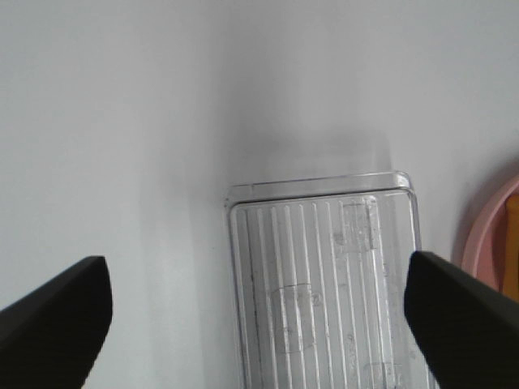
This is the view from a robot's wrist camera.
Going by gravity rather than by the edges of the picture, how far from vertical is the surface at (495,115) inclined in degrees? 90
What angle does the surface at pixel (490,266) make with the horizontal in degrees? 2
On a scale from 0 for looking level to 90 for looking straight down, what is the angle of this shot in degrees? 82
